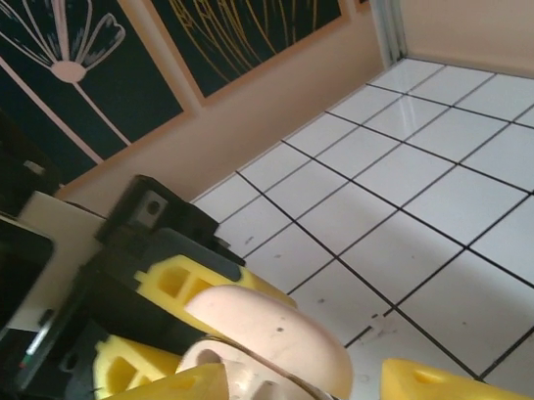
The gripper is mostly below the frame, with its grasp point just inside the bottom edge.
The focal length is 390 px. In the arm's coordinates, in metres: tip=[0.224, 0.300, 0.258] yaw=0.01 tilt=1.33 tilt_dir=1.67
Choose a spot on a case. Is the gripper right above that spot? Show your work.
Case: pixel (274, 337)
Spot straight below the gripper: (302, 381)
Gap right in the picture ≈ -0.004 m
Gap up in the picture ≈ 0.008 m
Picture right, in the arm's axes = (cos(yaw), sin(yaw)) = (cos(0.01), sin(0.01)) = (1.000, 0.010)
Picture up, in the arm's axes = (-sin(yaw), cos(yaw)) = (-0.010, 1.000)
Move = gap right · picture right + gap up · picture up = -0.004 · (1.000, 0.010) + 0.008 · (-0.010, 1.000) = (-0.004, 0.008) m
Target = tip + move = (0.224, 0.300) + (-0.004, 0.008) = (0.220, 0.308) m
Length of the move = √((-0.004)² + 0.008²) = 0.009 m
Lined up (within 0.02 m)? 0.009 < 0.02, so yes
